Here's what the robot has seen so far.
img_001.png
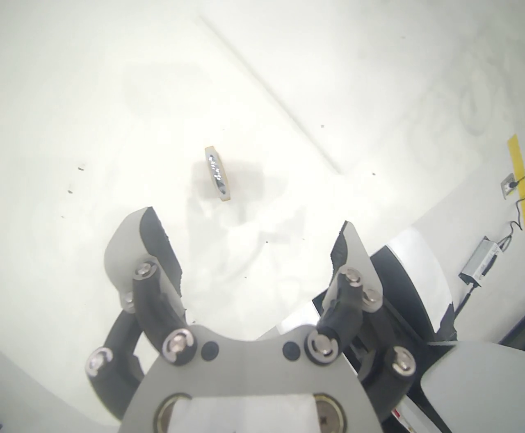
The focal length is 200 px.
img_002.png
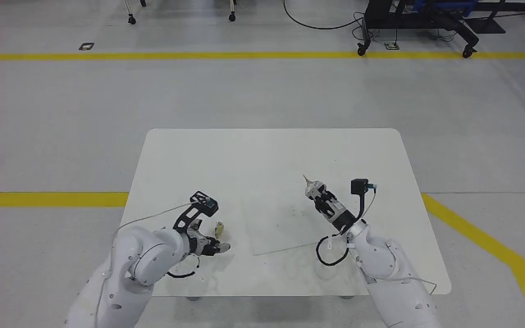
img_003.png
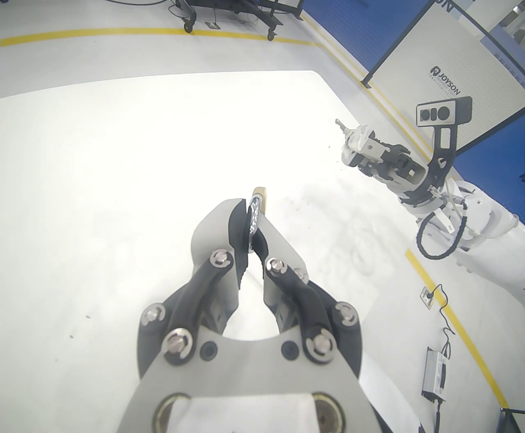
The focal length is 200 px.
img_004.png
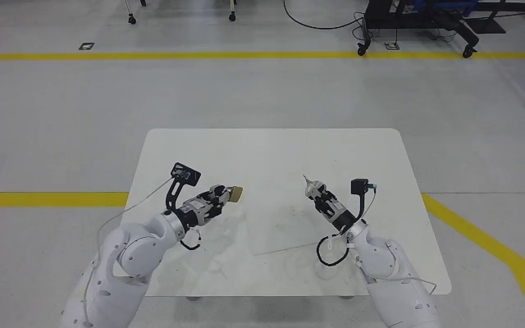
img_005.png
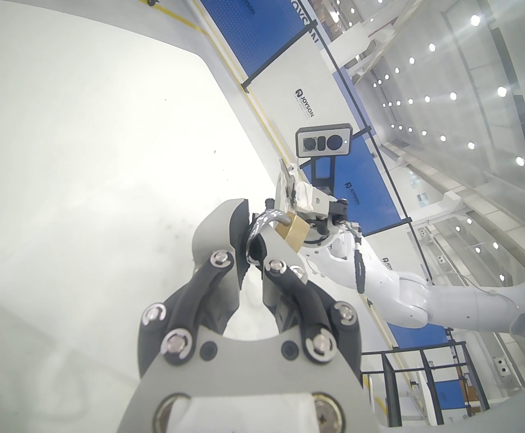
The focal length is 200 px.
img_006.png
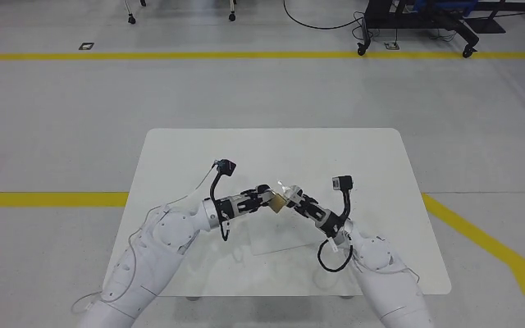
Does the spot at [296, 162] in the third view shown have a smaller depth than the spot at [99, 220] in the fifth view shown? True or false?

false

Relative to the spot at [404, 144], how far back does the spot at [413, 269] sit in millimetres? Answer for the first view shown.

377mm

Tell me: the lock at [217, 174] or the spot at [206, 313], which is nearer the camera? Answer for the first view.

the lock at [217, 174]

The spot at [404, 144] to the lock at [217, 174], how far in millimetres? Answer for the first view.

214mm

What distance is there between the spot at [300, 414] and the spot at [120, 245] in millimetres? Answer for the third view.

269mm

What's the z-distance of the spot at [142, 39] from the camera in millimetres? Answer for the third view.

1419mm

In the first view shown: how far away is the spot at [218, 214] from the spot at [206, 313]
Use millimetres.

115mm

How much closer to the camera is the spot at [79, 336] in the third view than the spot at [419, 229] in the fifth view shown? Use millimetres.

5349mm

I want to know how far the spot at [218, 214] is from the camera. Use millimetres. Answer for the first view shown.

198mm

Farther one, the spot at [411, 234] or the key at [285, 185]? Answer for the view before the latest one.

the spot at [411, 234]

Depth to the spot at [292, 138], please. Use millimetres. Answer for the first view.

191mm

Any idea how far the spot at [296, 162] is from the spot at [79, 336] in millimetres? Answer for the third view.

432mm

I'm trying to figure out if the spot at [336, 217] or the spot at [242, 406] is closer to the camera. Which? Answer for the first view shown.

the spot at [242, 406]

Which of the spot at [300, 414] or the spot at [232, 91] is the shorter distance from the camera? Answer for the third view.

the spot at [300, 414]

